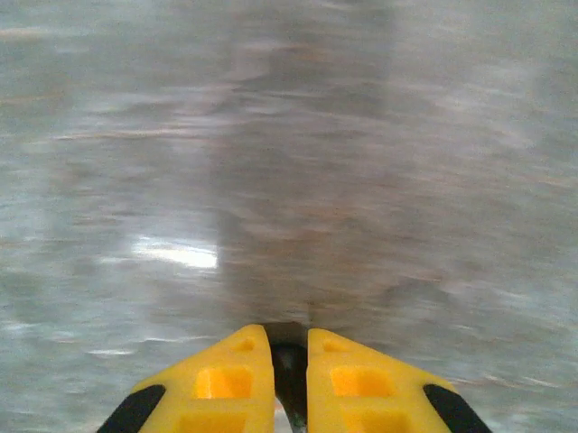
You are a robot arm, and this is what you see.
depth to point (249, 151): 0.076 m
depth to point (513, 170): 0.075 m
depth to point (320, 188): 0.079 m
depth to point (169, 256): 0.087 m
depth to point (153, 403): 0.058 m
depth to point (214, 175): 0.079 m
